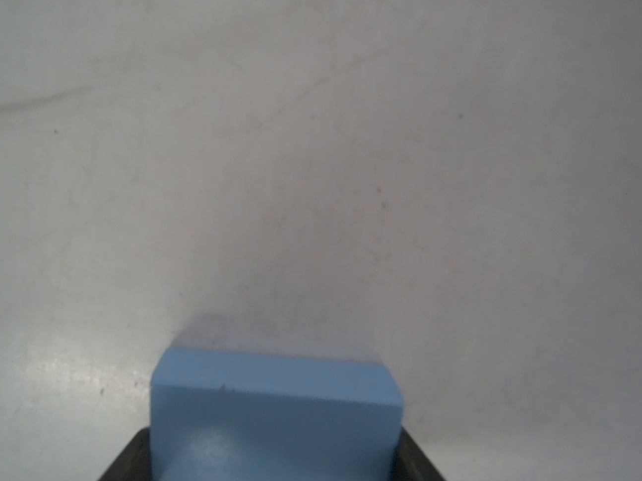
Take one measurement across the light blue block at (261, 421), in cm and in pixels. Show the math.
Real span ≈ 6.0 cm
Edges: (151, 413), (399, 433)
Apparent span = √((399 − 151)² + (433 − 413)²) = 249 px
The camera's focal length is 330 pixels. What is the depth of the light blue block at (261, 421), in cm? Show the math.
Depth = focal length × real span / apparent span = 330 × 6.0 / 249 = 8.0 cm
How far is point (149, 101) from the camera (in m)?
0.076
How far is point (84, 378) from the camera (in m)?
0.093
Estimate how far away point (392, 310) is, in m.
0.088
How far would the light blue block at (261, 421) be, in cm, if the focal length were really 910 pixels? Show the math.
Depth = focal length × real span / apparent span = 910 × 6.0 / 249 = 21.9 cm
